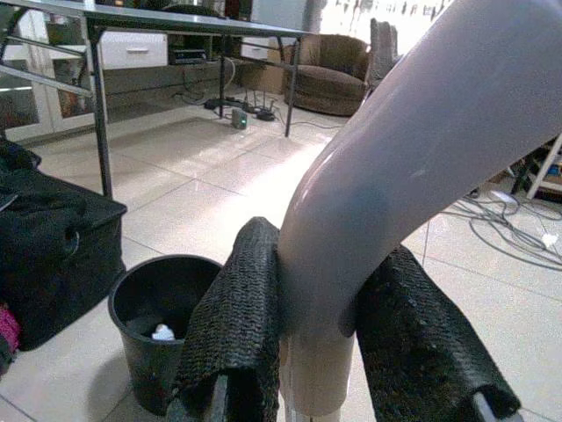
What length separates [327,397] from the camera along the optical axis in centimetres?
10.4

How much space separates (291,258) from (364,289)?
17 millimetres

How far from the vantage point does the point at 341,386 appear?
10.6 centimetres

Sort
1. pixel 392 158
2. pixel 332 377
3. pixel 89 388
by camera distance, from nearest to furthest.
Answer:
pixel 392 158, pixel 332 377, pixel 89 388

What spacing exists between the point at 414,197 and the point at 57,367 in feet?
2.957

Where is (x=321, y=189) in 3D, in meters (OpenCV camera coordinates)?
(0.008, -0.003, 0.065)

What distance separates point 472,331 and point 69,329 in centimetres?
95.0

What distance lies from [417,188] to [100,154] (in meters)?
1.197

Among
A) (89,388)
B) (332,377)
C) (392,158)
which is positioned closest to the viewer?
(392,158)

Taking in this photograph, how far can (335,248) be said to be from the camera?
6.5 centimetres

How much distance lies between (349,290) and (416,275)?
0.013 metres

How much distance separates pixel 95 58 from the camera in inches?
38.32

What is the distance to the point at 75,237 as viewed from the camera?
2.484ft

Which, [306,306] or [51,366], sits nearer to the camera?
[306,306]

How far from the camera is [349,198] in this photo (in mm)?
62

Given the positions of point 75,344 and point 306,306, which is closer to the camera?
point 306,306

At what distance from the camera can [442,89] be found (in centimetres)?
5.8

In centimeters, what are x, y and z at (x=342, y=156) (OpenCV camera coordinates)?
(1.2, -0.9, 6.5)

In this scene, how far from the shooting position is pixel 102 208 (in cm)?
89.4

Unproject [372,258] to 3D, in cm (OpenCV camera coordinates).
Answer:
(1.7, 0.9, 6.6)

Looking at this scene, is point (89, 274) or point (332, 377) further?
point (89, 274)

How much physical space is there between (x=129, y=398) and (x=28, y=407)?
17.5 centimetres

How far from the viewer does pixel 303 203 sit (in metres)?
0.069
